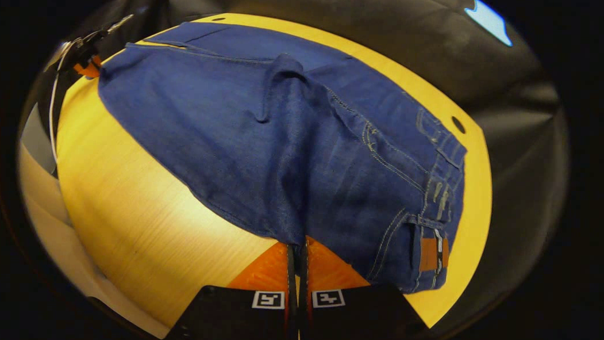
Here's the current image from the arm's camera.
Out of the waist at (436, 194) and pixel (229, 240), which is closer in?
Pixel (229, 240).
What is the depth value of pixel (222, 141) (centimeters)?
Roughly 17.8 centimeters.
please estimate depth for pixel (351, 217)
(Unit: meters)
Roughly 0.162 meters.
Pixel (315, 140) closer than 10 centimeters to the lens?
No.
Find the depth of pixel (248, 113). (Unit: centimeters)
Roughly 19.7 centimeters.
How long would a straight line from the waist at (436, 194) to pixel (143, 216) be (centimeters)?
Roughly 33.6 centimeters.
